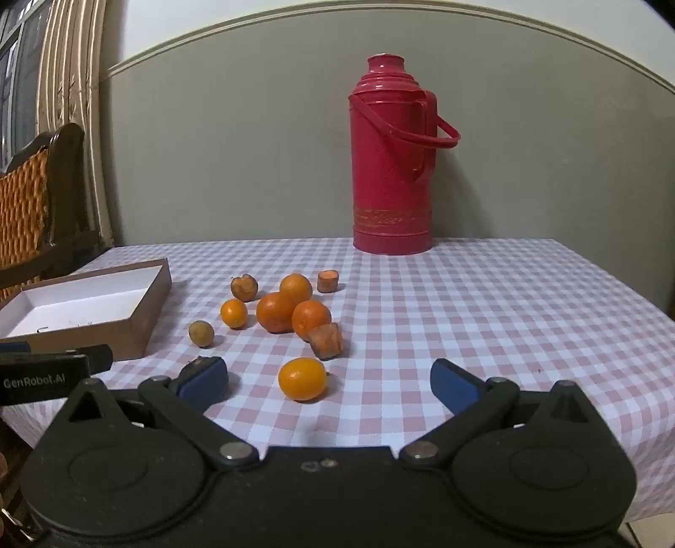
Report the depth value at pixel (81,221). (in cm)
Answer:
68.2 centimeters from the camera.
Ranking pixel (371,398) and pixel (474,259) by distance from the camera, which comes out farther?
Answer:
Farther: pixel (474,259)
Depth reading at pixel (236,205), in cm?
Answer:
About 69.9 centimeters from the camera.
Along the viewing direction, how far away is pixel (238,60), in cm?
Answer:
It's 56.6 centimeters away.
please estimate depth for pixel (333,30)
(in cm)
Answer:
It's roughly 51.7 centimeters from the lens.
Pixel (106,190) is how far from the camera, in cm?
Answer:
73.1 centimeters, roughly.
